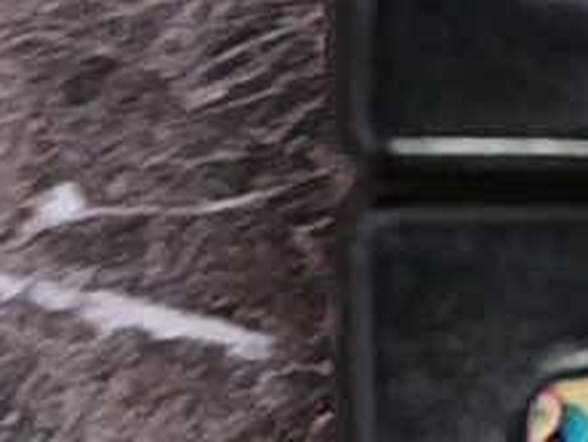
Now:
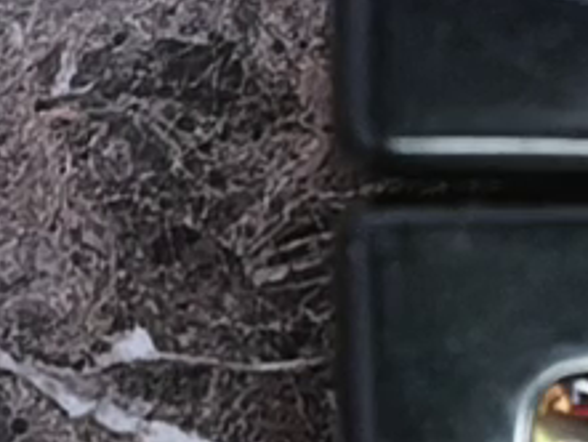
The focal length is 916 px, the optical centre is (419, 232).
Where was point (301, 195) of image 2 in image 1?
out of view
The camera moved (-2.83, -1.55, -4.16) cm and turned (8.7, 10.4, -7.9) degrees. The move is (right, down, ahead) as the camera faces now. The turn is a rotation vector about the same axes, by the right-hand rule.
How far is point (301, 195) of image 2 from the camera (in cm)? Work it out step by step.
In image 1: out of view, so can't triangulate
Estimated depth ≈ 18.2 cm
